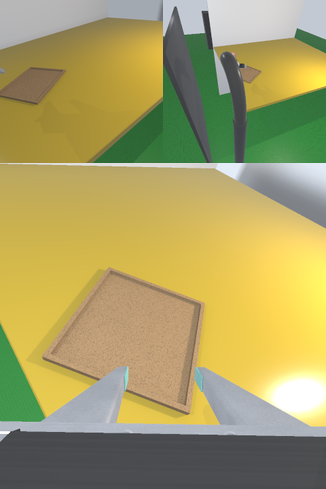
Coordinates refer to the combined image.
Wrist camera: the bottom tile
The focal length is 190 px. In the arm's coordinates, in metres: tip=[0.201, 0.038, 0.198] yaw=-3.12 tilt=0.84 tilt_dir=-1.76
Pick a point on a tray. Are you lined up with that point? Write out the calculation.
Tray: at (135, 338)
Spot straight below the gripper: (131, 414)
Offset right in the picture: about -0.001 m
Offset up in the picture: about 0.117 m
Picture right, in the arm's axes = (cos(yaw), sin(yaw)) = (cos(-3.12), sin(-3.12)) = (-1.000, -0.022)
Picture up, in the arm's axes = (-sin(yaw), cos(yaw)) = (0.022, -1.000)
Move = offset right * picture right + offset up * picture up = -0.001 * (-1.000, -0.022) + 0.117 * (0.022, -1.000) = (0.004, -0.117) m
Goal = tip + move = (0.201, 0.038) + (0.004, -0.117) = (0.205, -0.079) m
Length of the move = sqrt(0.004^2 + (-0.117)^2) = 0.117 m
Lined up (within 0.02 m)? 0.117 >= 0.02, so no
